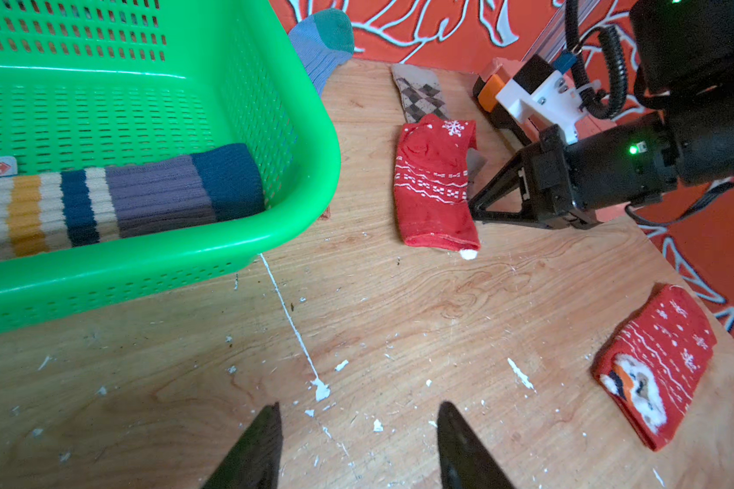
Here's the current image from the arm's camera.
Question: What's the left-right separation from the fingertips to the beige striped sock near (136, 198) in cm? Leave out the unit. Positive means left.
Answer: 14.0

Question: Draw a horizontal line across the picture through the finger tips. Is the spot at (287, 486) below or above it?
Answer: below

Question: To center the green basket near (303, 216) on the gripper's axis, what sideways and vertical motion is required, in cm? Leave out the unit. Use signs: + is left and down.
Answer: 2.3, -4.2

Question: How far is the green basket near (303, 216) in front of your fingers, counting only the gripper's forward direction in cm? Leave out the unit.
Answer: 6.3

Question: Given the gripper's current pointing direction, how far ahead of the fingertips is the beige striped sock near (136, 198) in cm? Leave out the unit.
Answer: 12.0

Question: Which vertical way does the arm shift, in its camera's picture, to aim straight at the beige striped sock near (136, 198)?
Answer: up

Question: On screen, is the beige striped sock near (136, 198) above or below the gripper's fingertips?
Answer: above

